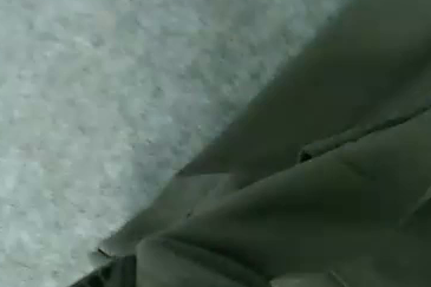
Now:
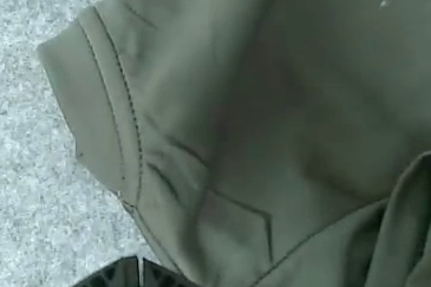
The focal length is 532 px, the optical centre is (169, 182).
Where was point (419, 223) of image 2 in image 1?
out of view
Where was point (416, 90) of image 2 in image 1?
out of view
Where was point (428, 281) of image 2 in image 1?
out of view
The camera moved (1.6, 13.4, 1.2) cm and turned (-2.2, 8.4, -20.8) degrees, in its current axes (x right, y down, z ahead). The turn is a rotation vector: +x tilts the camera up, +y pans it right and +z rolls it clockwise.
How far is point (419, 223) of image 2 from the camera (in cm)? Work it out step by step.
Same point in image 1: out of view, so can't triangulate
Depth by eye ≈ 17.9 cm
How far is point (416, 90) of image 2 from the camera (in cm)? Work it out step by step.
Same point in image 1: out of view, so can't triangulate
Depth by eye ≈ 18.2 cm
